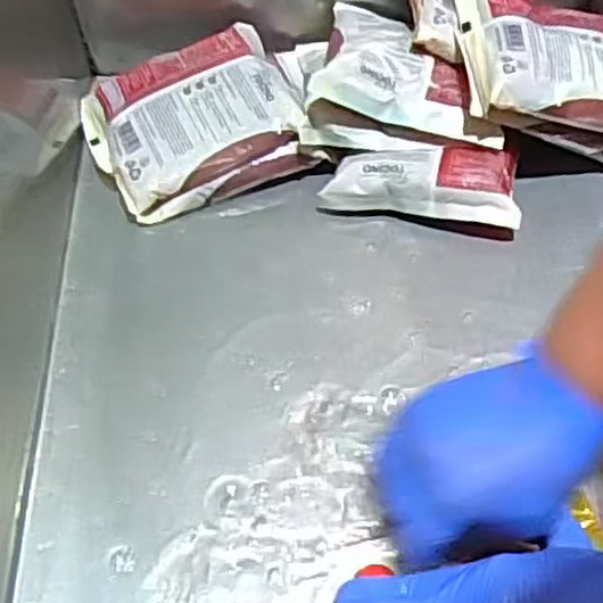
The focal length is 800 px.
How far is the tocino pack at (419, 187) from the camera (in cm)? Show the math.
Endpoints: (318, 193), (521, 222)
Physical span ≈ 15.3 cm
Span in pixels = √((521 - 318)² + (222 - 193)²) = 205 px
Distance = focal length × physical span / span in pixels = 800 × 15.3 / 205 = 59.7 cm
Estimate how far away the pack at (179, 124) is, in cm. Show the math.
Endpoints: (96, 165), (289, 85)
Physical span ≈ 16.5 cm
Span in pixels = √((289 - 96)² + (165 - 85)²) = 209 px
Distance = focal length × physical span / span in pixels = 800 × 16.5 / 209 = 63.2 cm
